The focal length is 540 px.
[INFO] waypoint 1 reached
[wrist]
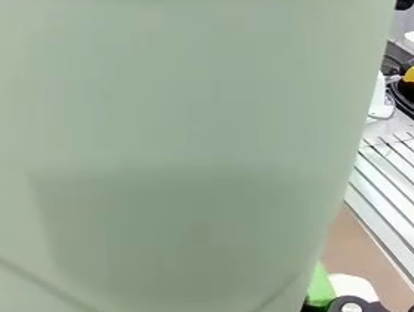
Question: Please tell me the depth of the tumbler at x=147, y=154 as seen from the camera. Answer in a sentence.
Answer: From the lens, the tumbler at x=147, y=154 is about 62 millimeters away.

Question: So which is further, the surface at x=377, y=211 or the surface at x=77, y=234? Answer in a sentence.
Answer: In terms of distance to the camera, between the surface at x=377, y=211 and the surface at x=77, y=234 the larger belongs to the surface at x=377, y=211.

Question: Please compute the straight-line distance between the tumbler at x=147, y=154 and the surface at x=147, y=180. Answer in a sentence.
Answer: The tumbler at x=147, y=154 and the surface at x=147, y=180 are 4 millimeters apart.

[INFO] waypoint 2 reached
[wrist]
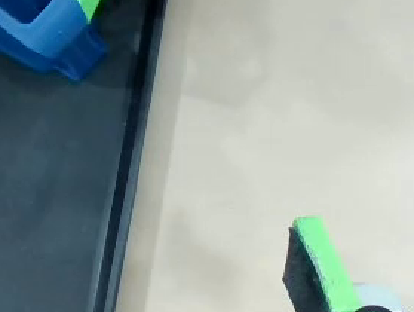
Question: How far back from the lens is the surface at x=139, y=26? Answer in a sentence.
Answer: The distance between the camera and the surface at x=139, y=26 comes out to 301 millimeters.

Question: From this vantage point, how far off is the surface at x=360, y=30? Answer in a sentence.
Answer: The camera sees the surface at x=360, y=30 at a depth of 287 millimeters.

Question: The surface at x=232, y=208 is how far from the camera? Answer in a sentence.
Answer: The z-distance from the camera to the surface at x=232, y=208 is 280 millimeters.

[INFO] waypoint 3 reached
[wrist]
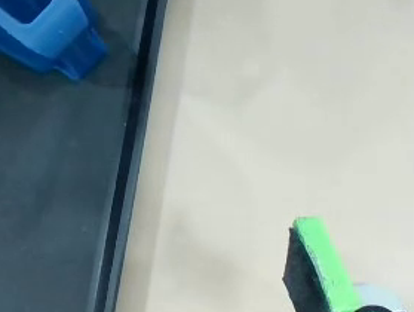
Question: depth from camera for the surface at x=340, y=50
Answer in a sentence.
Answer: Along the camera's viewing axis, the surface at x=340, y=50 is 287 millimeters out.

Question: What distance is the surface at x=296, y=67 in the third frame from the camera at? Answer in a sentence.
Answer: The camera is separated from the surface at x=296, y=67 in the third frame by 289 millimeters.

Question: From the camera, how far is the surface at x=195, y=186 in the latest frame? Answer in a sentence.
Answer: In camera coordinates, the surface at x=195, y=186 in the latest frame has a depth of 284 millimeters.

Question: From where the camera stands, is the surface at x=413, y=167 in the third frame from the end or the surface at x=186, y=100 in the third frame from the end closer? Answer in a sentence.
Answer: Of the two, the surface at x=413, y=167 in the third frame from the end and the surface at x=186, y=100 in the third frame from the end, the one nearest the camera is the surface at x=186, y=100 in the third frame from the end.

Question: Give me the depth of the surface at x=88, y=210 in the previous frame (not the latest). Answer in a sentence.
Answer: The camera is separated from the surface at x=88, y=210 in the previous frame (not the latest) by 286 millimeters.

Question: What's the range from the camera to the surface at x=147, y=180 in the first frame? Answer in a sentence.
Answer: The surface at x=147, y=180 in the first frame appears at a camera distance of 64 millimeters.

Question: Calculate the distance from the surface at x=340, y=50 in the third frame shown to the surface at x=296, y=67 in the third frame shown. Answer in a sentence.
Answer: As the crow flies, the surface at x=340, y=50 in the third frame shown to the surface at x=296, y=67 in the third frame shown is 27 millimeters.

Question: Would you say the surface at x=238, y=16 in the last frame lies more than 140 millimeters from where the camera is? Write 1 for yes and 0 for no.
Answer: 1

